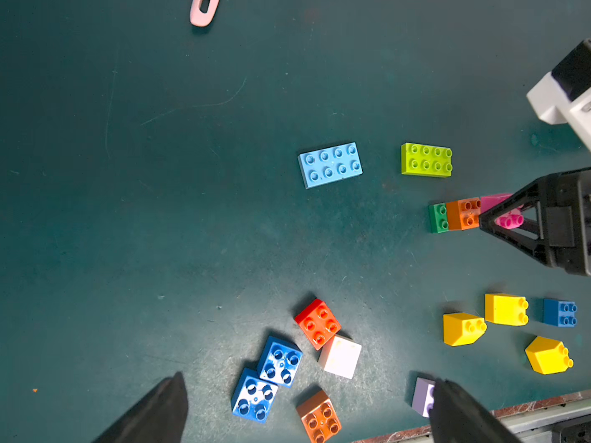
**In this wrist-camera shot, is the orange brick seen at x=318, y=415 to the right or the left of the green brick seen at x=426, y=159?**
left

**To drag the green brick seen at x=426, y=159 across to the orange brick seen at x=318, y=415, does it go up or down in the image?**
down

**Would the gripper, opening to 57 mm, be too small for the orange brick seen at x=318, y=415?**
no

